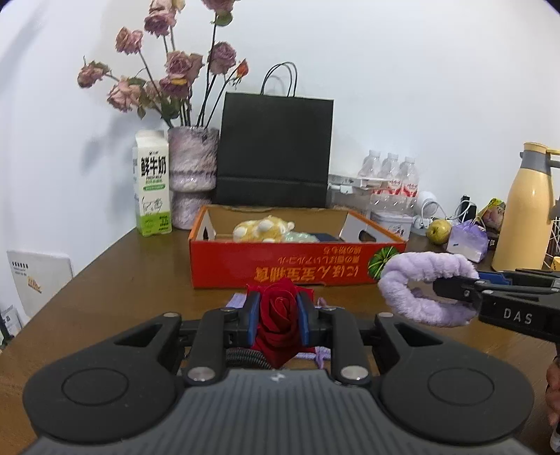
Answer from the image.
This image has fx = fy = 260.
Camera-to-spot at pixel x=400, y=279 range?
18.8 cm
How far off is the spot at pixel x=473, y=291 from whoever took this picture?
14.7 cm
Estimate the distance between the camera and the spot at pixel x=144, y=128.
61.9 cm
